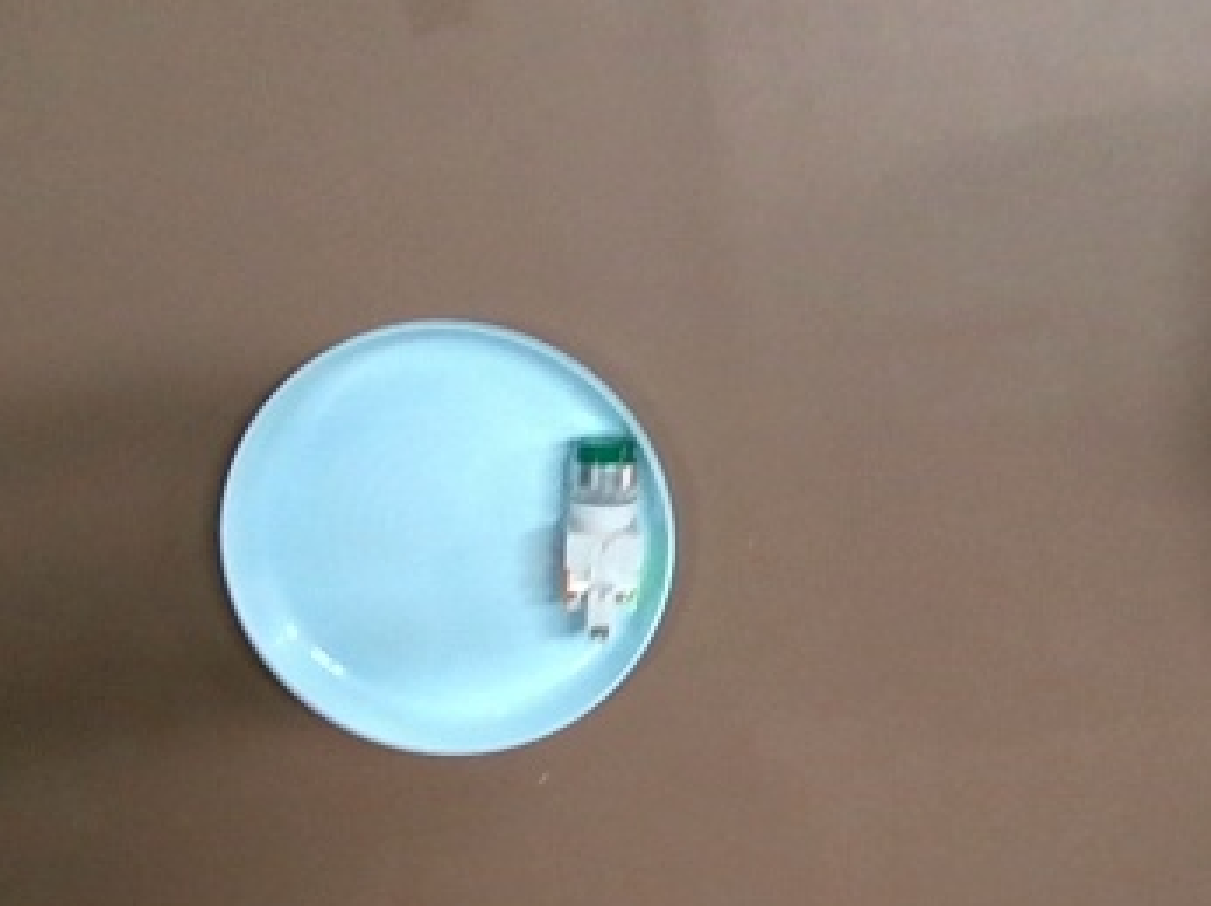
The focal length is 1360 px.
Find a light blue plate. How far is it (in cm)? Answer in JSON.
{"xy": [397, 477], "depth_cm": 55.9}
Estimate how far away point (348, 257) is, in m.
0.536
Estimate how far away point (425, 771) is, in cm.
60.5
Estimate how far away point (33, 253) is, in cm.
53.4
